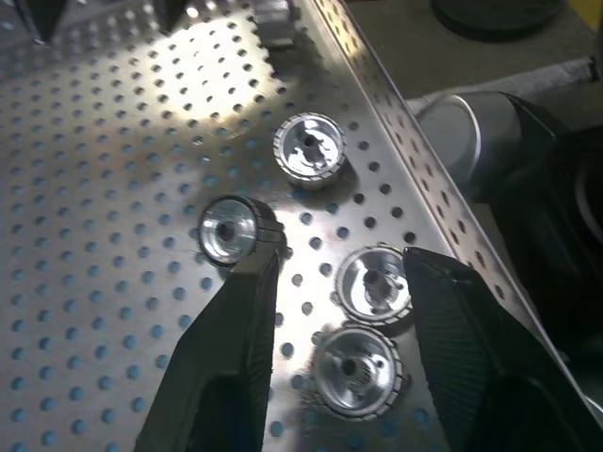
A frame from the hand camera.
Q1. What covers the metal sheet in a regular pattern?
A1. Holes

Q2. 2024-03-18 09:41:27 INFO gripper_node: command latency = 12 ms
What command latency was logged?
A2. 12 ms

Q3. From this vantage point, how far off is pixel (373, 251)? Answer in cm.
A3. About 17.4 cm

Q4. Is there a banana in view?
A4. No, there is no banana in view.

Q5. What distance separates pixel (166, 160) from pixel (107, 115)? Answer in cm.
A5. About 6.7 cm

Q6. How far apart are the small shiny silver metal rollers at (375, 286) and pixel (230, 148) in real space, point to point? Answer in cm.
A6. About 12.0 cm

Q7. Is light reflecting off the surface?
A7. Yes, near the top.

